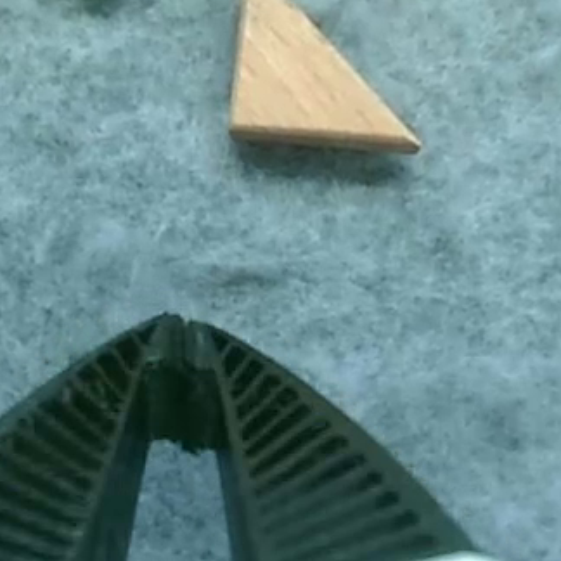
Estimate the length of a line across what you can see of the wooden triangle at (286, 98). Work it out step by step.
Physical size ≈ 2.4 cm
Opposite edges: (242, 139), (336, 52)
Size in the image = √((336 − 242)² + (139 − 52)²) = 128 px
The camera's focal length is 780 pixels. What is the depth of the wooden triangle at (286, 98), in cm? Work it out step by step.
Depth = focal length × physical size / size in the image = 780 × 2.4 / 128 = 14.6 cm
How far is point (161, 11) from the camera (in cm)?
15.7
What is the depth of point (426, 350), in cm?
14.3
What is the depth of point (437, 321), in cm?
14.4
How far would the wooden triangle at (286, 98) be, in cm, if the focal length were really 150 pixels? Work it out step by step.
Depth = focal length × physical size / size in the image = 150 × 2.4 / 128 = 2.8 cm
